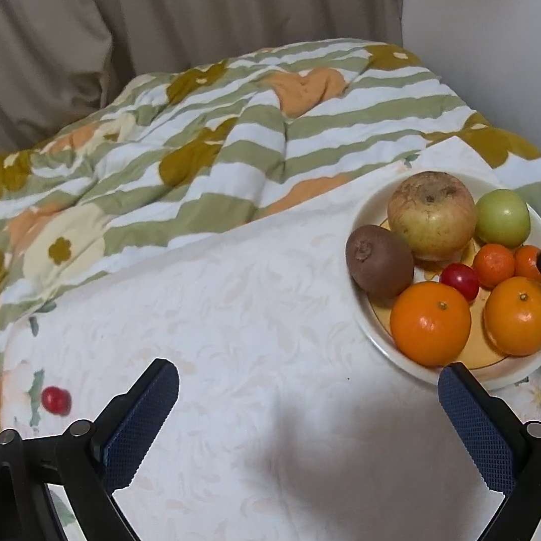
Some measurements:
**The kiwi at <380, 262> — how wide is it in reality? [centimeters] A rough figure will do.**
5 centimeters

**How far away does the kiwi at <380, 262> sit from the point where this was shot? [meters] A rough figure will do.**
0.20 meters

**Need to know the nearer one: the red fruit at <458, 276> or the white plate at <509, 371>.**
the white plate

